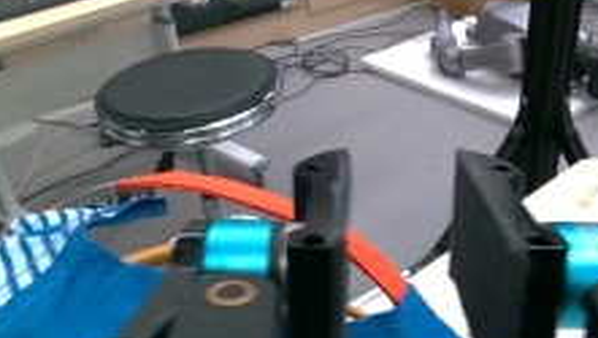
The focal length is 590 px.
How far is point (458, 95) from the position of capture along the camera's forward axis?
2.079 meters

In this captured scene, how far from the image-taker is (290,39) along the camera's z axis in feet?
9.062

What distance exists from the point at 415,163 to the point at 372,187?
18.3cm

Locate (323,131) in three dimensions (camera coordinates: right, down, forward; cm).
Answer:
(8.7, -13.0, 202.3)

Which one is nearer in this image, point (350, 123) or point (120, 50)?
point (120, 50)

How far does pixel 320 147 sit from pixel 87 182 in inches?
28.90

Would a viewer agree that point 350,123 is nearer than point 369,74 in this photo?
Yes

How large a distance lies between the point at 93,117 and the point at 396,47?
1261 mm

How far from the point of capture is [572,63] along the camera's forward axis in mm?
1217

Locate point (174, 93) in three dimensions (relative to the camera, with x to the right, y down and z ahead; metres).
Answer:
(-0.204, -0.126, 0.996)

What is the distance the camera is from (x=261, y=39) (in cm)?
268.4

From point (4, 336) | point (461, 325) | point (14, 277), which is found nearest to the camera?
point (4, 336)

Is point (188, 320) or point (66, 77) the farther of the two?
point (66, 77)

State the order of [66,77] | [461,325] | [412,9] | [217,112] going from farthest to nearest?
[412,9]
[66,77]
[217,112]
[461,325]

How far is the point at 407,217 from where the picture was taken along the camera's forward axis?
5.174 feet

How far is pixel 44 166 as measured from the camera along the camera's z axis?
198.8 centimetres

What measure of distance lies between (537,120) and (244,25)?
1631mm

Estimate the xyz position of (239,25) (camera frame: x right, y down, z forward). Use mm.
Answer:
(-254, -626, 2601)

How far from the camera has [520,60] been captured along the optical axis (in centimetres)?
197.2

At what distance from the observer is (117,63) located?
174.5 cm

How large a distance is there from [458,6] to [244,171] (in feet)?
5.281

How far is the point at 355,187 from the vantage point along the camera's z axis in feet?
5.624

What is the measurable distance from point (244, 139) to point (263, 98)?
1.052 m
